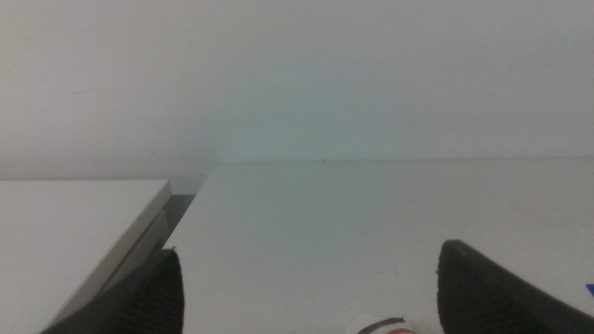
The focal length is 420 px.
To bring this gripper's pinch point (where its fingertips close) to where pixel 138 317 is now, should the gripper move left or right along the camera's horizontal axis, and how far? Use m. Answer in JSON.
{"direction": "left", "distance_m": 0.038}

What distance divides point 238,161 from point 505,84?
1.354ft

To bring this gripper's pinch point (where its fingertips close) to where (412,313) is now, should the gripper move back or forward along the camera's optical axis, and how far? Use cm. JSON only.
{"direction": "forward", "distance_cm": 24.3}

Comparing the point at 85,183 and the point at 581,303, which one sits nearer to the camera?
the point at 581,303

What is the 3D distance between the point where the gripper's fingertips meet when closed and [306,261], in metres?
0.326

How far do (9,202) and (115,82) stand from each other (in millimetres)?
228

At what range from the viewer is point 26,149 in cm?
70.8

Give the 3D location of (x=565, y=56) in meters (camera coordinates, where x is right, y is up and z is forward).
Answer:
(0.352, 0.151, 0.561)

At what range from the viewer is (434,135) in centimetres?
63.1

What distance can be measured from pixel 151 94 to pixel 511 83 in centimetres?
52.3

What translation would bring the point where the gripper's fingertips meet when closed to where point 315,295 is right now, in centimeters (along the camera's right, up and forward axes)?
(0.9, -8.9, 27.1)

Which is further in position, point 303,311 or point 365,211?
point 365,211

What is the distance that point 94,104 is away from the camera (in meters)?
0.658

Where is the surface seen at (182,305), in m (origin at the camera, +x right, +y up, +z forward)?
(-0.033, -0.038, 0.117)

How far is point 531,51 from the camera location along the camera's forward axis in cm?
56.3

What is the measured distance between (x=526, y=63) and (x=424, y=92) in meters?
0.136

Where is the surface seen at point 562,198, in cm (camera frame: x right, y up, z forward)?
(32.3, -3.6, 52.1)

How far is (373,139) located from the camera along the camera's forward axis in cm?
64.3

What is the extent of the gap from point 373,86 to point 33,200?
512 mm

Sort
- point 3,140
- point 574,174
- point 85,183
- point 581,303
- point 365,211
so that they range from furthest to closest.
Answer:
point 3,140
point 85,183
point 574,174
point 365,211
point 581,303

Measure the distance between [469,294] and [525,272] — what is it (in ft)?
1.164

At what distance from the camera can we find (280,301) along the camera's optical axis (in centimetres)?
38.5

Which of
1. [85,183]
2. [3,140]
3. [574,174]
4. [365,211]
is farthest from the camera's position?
[3,140]

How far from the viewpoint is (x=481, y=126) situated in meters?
0.618

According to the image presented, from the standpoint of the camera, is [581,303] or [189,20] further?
[189,20]

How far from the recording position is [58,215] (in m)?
0.557

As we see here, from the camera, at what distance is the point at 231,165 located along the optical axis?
0.675 metres
